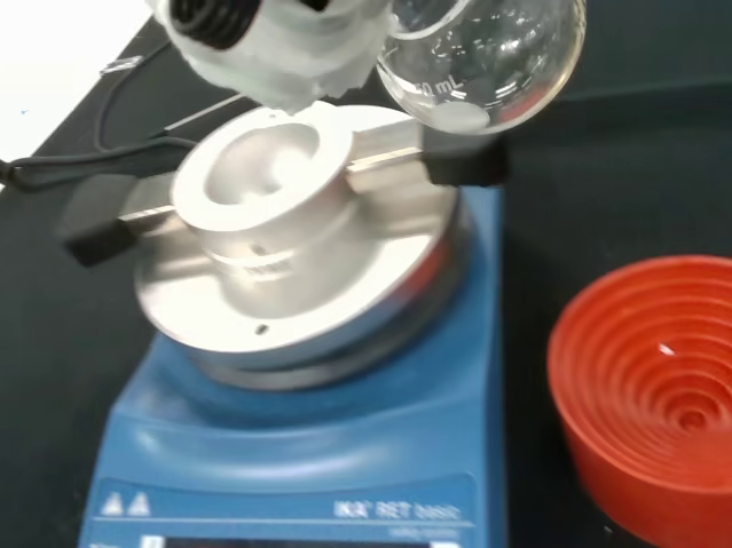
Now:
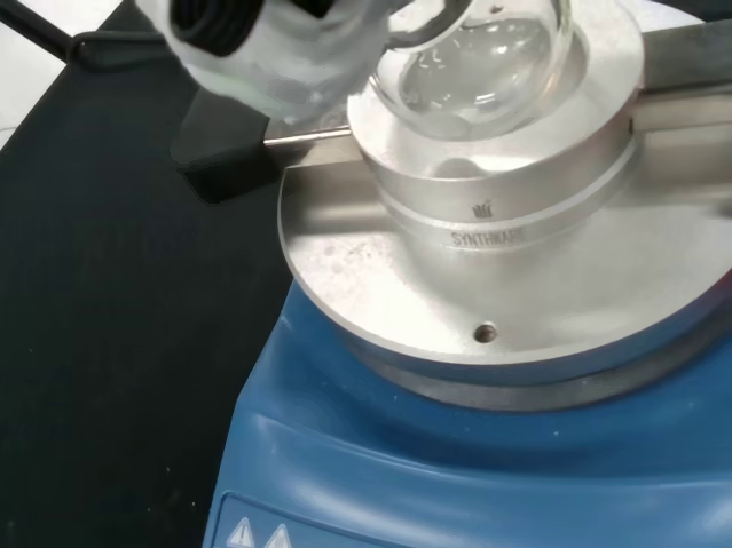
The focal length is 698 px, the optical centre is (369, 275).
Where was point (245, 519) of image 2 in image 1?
[116, 494]
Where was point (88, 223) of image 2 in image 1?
[17, 312]
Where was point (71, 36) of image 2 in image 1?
[7, 162]
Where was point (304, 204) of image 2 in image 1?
[155, 261]
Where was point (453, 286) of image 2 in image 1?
[248, 303]
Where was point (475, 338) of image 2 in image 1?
[256, 333]
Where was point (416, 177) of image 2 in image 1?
[214, 231]
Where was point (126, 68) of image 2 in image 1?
[54, 185]
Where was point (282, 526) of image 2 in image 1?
[141, 494]
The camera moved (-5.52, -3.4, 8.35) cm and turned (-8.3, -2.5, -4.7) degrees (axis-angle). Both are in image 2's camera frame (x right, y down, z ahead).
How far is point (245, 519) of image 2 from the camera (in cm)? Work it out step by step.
Match in image 1: (116, 494)
Lens distortion: small
Corrected for the turn = (116, 494) rotated by (8.3, 2.5, 4.7) degrees = (145, 366)
Disparity in y = 366 − 519 = -153 px
Pixels from centre = 366 − 275 = 91 px
Depth = (focal length × move down − pixels from centre × move ahead) ÷ disparity = (698 × (-3.4) − 91 × 8.35) ÷ (-153) = (-2373.2 − 759.85) ÷ (-153) = -3133.05 ÷ (-153) = 20.5 cm
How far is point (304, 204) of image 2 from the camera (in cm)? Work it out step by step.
Match in image 1: (155, 261)
Lens distortion: small
Corrected for the turn = (155, 261) rotated by (8.3, 2.5, 4.7) degrees = (191, 143)
Disparity in x = 191 − 304 = -113 px
Pixels from centre = 191 − 369 = -178 px
Depth = (focal length × move right − pixels from centre × move ahead) ÷ disparity = (698 × (-5.52) − (-178) × 8.35) ÷ (-113) = (-3852.96 − (-1486.3)) ÷ (-113) = -2366.66 ÷ (-113) = 20.9 cm
